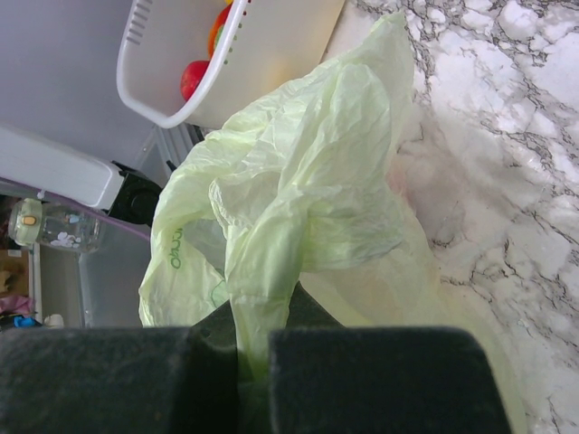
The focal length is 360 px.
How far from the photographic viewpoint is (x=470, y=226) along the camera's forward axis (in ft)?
0.96

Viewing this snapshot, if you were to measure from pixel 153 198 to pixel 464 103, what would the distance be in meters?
0.38

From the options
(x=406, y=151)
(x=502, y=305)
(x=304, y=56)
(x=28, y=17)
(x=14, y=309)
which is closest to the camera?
(x=502, y=305)

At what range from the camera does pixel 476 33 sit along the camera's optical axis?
0.31 metres

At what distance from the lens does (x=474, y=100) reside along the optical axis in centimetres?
30.6

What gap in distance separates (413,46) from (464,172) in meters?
0.14

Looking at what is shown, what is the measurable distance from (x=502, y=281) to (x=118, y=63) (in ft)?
1.78

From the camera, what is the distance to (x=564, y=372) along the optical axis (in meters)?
0.24

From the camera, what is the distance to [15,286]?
6.129 feet

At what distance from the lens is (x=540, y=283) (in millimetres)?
255

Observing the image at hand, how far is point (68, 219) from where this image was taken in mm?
786

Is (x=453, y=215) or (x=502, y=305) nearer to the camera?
(x=502, y=305)

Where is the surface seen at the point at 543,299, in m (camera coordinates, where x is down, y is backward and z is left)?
(0.058, -0.253, -0.181)

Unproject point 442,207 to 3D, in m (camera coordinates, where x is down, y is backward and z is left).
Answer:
(-0.010, -0.311, -0.133)

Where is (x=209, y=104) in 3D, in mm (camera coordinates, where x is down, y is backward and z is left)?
(-114, -352, 82)

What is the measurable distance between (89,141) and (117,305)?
0.34m

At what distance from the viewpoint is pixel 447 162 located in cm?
31.4

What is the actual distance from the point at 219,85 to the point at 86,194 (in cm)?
22.5

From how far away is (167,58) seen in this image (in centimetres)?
53.8

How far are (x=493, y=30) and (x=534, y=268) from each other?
0.20m

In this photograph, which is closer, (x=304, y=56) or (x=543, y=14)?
(x=543, y=14)

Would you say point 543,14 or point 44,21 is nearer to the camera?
point 543,14

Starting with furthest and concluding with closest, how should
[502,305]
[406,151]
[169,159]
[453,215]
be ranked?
[169,159] → [406,151] → [453,215] → [502,305]
